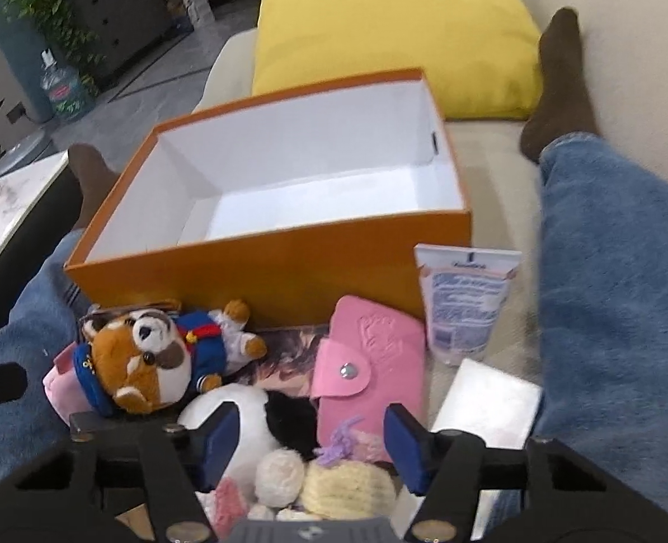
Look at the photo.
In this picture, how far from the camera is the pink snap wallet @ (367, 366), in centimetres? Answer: 26.7 centimetres.
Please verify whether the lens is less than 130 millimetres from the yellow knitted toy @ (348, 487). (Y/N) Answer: N.
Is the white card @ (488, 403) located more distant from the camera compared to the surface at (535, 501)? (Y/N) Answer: Y.
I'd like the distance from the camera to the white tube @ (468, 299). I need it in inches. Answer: 9.9 inches.
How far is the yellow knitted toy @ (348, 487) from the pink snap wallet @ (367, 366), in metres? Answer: 0.083 metres.
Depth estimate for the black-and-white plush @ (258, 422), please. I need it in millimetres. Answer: 232 millimetres.
